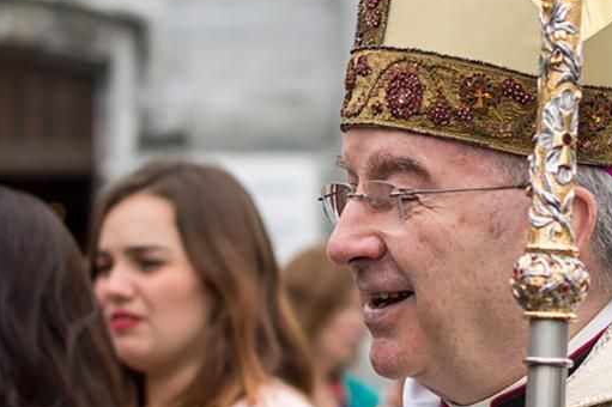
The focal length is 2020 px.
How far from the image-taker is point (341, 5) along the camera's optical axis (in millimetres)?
10792

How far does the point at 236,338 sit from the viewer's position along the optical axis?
4.60 m

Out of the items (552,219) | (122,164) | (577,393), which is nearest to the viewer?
(552,219)

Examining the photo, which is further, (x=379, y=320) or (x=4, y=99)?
(x=4, y=99)

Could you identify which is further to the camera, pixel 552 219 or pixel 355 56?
pixel 355 56

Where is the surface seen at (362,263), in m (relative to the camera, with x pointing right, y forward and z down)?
(0.08, 2.77, 0.08)

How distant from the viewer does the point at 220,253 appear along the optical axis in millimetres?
4640

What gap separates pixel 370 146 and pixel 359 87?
10 cm

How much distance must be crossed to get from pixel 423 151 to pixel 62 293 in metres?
1.18

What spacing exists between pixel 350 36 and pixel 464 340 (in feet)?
26.2

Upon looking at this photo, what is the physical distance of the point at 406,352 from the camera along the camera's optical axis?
274 cm

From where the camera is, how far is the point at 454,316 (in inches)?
107

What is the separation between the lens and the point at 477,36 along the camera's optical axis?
278cm

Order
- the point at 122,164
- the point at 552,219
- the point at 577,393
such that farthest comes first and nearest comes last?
1. the point at 122,164
2. the point at 577,393
3. the point at 552,219

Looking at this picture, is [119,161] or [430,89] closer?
[430,89]

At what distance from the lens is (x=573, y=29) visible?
7.42 feet

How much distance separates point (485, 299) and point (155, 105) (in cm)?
811

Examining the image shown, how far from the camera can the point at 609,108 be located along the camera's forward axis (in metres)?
2.75

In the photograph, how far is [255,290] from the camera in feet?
15.3

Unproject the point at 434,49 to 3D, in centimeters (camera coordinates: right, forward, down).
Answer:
(18, 281, -21)

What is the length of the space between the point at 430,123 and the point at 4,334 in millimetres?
1188

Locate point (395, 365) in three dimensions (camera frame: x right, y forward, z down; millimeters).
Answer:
(121, 2728, 218)

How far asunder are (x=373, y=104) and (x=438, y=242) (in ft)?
0.76
